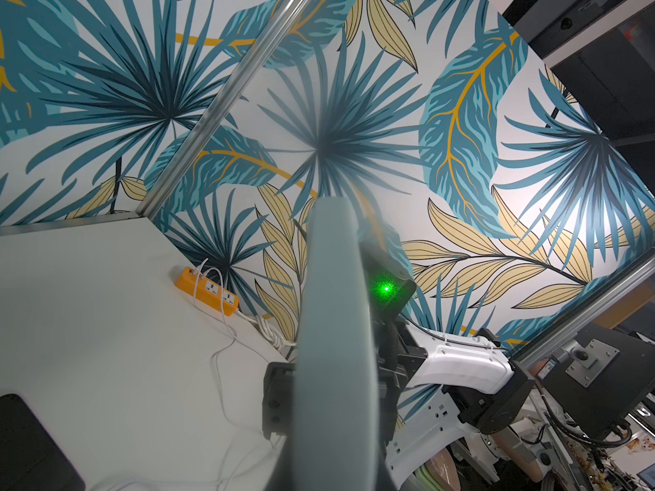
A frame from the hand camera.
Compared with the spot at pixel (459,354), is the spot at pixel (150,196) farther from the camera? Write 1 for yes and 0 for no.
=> 1
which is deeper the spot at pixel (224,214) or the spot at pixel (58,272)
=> The spot at pixel (224,214)
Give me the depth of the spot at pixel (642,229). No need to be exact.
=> About 669 millimetres
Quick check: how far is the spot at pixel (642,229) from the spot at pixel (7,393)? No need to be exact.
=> About 1229 millimetres
